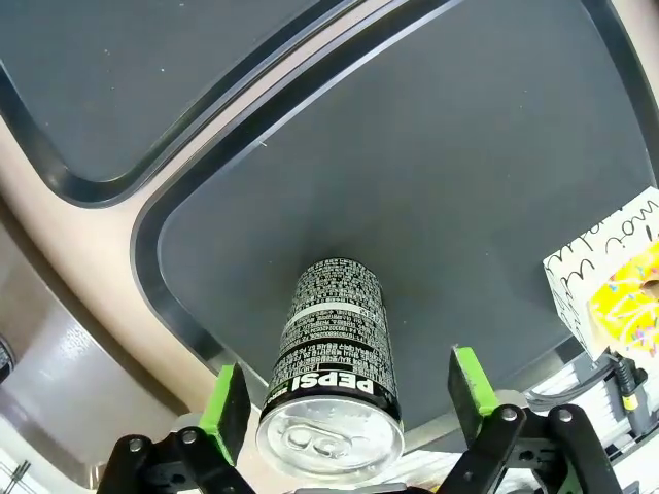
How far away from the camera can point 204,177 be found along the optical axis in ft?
0.655

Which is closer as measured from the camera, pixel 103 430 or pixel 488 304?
pixel 488 304

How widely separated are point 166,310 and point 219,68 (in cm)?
15.6

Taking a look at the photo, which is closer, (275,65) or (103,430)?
(275,65)

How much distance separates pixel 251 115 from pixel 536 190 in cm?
16.8

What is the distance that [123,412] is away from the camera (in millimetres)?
282

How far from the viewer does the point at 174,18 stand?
163mm

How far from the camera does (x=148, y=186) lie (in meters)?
0.203

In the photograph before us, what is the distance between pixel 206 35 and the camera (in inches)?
6.60

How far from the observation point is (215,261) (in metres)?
0.220

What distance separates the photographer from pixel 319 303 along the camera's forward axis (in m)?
0.166

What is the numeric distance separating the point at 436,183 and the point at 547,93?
0.282ft

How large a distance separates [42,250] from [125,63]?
6.08 inches

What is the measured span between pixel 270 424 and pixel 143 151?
0.544 ft

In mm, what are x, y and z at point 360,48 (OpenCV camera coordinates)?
(16, -103, 170)

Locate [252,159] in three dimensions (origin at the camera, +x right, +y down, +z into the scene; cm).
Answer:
(-4.1, -5.0, 19.5)

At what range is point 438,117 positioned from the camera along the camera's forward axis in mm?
183

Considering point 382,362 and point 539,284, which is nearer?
point 382,362

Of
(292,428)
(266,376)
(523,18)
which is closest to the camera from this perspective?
(292,428)

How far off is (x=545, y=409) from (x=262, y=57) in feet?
1.861

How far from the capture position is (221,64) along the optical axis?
174mm

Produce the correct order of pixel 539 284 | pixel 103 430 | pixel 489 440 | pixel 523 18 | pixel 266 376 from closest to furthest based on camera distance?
pixel 489 440 < pixel 523 18 < pixel 539 284 < pixel 266 376 < pixel 103 430

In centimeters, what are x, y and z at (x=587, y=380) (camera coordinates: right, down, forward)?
(38.7, 19.2, 44.3)
